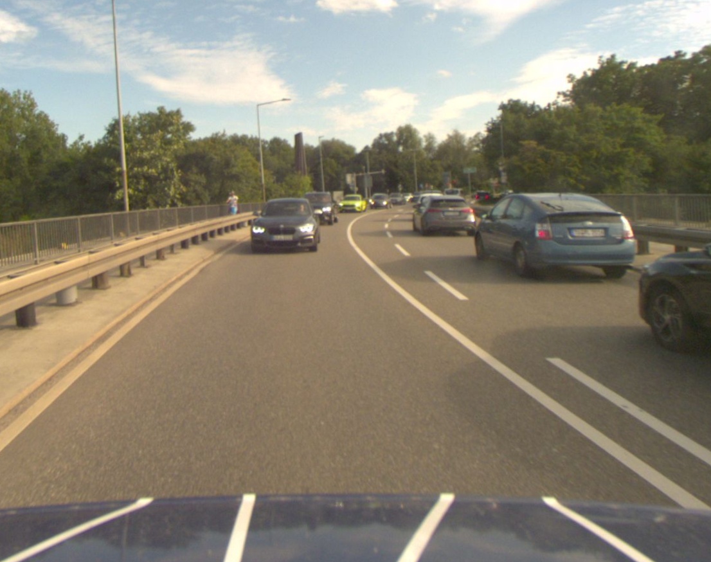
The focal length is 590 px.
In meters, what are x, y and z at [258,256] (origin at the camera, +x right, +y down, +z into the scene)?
(-2.69, -0.64, 15.34)

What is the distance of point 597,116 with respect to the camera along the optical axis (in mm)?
61601

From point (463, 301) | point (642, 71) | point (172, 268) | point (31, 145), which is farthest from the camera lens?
point (642, 71)

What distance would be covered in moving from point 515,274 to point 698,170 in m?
52.6

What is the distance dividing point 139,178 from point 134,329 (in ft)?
123

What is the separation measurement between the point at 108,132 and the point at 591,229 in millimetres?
39636

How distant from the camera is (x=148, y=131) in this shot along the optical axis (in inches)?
1660

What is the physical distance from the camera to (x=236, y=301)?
29.8 feet

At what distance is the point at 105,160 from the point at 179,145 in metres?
5.88

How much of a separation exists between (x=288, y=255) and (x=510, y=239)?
6.13 meters

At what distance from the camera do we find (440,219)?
2020 centimetres

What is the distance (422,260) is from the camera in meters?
14.5

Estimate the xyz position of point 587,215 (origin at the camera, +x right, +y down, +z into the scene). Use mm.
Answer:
(3609, -1107, 10285)

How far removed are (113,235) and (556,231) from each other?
12458 mm

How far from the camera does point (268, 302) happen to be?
29.6 feet

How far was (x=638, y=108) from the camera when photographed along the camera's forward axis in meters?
60.7

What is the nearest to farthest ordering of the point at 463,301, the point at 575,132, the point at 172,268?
the point at 463,301 < the point at 172,268 < the point at 575,132

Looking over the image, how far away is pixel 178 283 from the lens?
10583mm

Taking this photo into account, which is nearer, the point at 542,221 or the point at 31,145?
the point at 542,221

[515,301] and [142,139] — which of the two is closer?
[515,301]

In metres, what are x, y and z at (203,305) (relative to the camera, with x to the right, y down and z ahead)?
(-2.38, 0.38, 8.78)

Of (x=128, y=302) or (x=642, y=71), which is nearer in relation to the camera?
(x=128, y=302)

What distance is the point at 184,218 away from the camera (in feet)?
82.0
